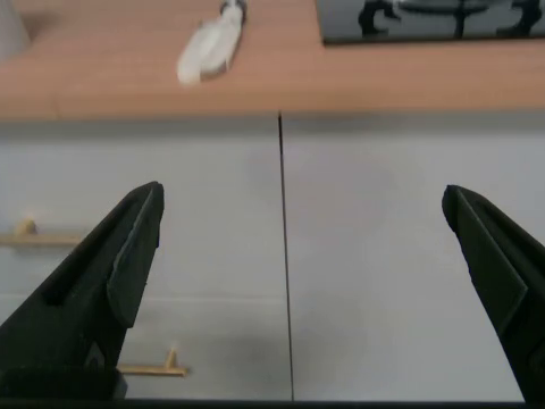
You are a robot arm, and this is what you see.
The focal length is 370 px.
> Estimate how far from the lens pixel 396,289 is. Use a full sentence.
In this image, the depth of pixel 396,289 is roughly 435 millimetres.
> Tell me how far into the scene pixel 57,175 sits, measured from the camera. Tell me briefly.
Judging by eye, pixel 57,175 is 338 millimetres from the camera.
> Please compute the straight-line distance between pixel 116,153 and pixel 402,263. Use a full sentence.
In the real scene, pixel 116,153 and pixel 402,263 are separated by 306 millimetres, point to point.
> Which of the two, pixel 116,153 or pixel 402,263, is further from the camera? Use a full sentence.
In this photo, of pixel 116,153 and pixel 402,263, the more distant one is pixel 402,263.
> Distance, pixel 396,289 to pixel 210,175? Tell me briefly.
The 3D distance between pixel 396,289 and pixel 210,175 comes to 259 millimetres.
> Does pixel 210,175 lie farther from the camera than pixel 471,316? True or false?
False.
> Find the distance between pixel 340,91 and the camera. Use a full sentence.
The estimated depth of pixel 340,91 from the camera is 273 millimetres.
